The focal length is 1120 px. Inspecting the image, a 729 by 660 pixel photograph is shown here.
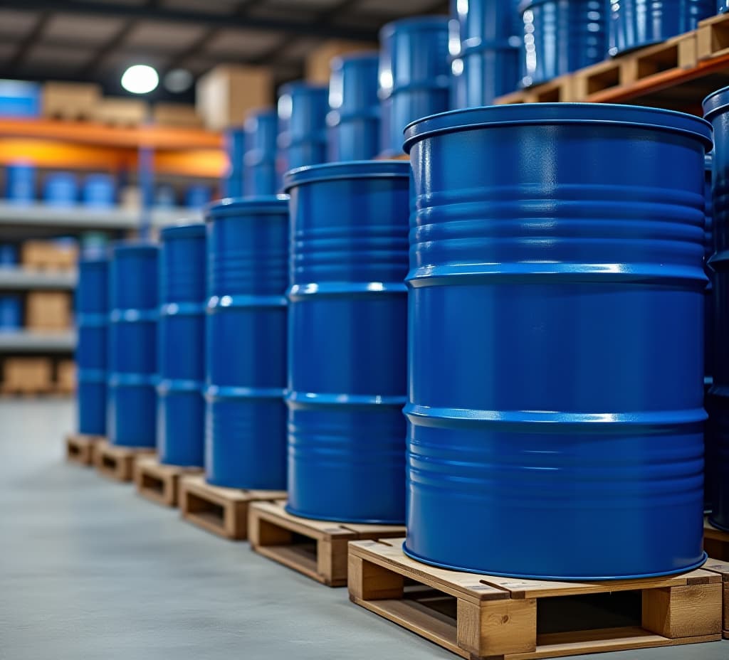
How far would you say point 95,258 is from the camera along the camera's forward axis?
6711 millimetres

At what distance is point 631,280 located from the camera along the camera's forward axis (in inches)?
105

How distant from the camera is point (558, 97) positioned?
432 centimetres

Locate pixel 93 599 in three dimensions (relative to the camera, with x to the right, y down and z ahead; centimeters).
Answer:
(-78, 77, 320)

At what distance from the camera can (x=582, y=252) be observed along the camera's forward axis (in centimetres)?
266

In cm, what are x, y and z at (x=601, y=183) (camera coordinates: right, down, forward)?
(57, -35, 268)

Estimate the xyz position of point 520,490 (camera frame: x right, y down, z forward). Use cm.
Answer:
(37, 38, 268)

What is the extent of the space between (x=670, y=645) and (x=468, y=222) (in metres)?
1.13

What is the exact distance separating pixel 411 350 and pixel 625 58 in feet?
5.35

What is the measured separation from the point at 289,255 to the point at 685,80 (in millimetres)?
1496

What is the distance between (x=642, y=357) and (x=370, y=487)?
1.15m

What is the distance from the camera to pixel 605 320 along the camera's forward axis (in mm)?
2650

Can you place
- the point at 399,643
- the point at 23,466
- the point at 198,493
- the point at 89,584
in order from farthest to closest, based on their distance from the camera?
the point at 23,466, the point at 198,493, the point at 89,584, the point at 399,643

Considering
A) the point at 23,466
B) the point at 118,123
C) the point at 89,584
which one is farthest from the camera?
the point at 118,123

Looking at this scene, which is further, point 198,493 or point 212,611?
point 198,493

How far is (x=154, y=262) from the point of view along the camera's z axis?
19.4 ft

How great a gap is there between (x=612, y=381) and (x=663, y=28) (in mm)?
1731

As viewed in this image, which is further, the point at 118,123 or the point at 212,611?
the point at 118,123

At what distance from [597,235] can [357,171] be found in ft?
3.43

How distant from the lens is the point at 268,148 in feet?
29.7

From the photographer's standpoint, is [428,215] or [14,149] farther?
[14,149]

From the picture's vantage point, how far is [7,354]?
15.4 meters

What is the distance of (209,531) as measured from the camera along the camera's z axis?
173 inches
